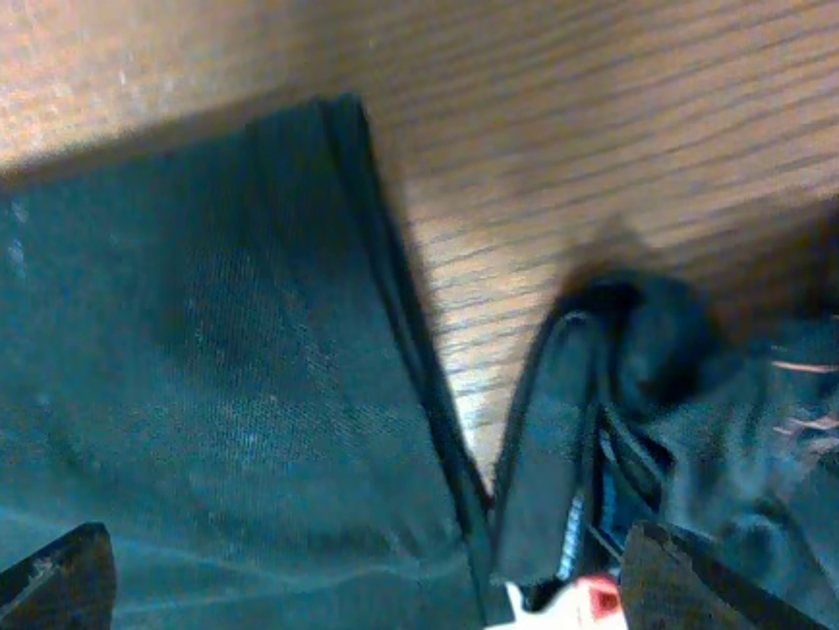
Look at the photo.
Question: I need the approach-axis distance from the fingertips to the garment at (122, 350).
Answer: 7.1 cm.

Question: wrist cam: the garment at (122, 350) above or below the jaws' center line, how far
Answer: 0.4 cm up.

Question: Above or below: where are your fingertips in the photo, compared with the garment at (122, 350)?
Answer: Below.

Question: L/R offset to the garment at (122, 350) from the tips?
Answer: 6.1 cm left.

